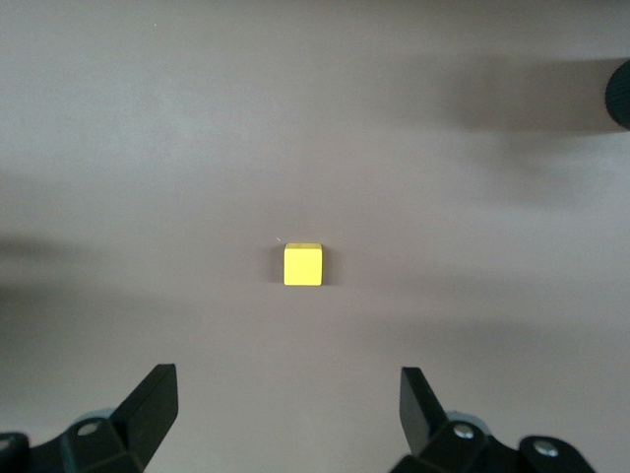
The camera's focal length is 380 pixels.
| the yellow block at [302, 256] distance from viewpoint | 50.3 centimetres. |
